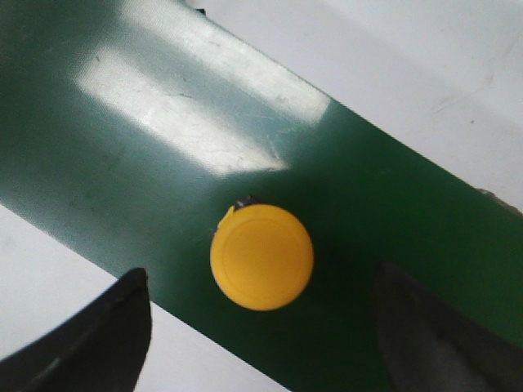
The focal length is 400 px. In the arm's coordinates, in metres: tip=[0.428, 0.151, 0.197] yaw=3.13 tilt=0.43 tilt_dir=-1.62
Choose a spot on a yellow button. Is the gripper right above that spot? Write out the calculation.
Yellow button: pixel (262, 257)
Spot straight below the gripper: (267, 279)
Gap right in the picture ~ -0.001 m
Gap up in the picture ~ 0.008 m
Picture right, in the arm's axes = (cos(yaw), sin(yaw)) = (cos(3.13), sin(3.13)) = (-1.000, 0.012)
Picture up, in the arm's axes = (-sin(yaw), cos(yaw)) = (-0.012, -1.000)
Move = gap right * picture right + gap up * picture up = -0.001 * (-1.000, 0.012) + 0.008 * (-0.012, -1.000) = (0.001, -0.008) m
Goal = tip + move = (0.428, 0.151) + (0.001, -0.008) = (0.429, 0.143) m
Length of the move = sqrt(0.001**2 + (-0.008)**2) = 0.008 m
Lined up (within 0.02 m)? 0.008 < 0.02, so yes
